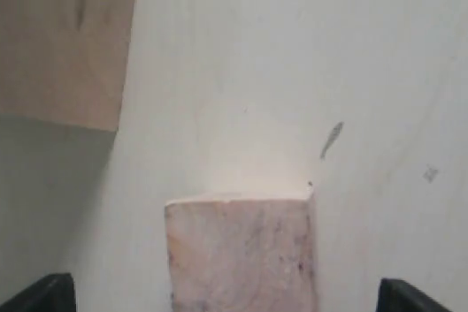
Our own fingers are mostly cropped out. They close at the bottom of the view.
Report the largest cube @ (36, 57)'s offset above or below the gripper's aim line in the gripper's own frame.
It's 6.5 cm up.
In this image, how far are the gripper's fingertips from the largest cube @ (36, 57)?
Around 8.5 cm to the largest cube @ (36, 57).
